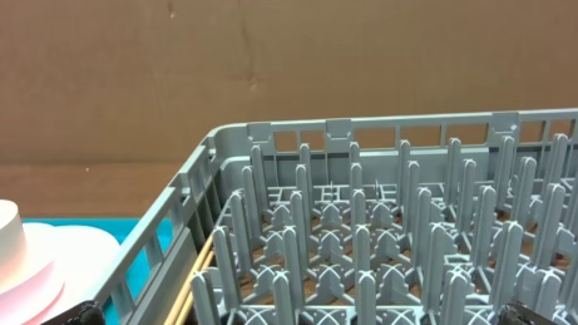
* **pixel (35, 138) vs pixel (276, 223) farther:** pixel (35, 138)
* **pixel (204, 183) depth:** 43.0 cm
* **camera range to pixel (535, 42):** 51.8 cm
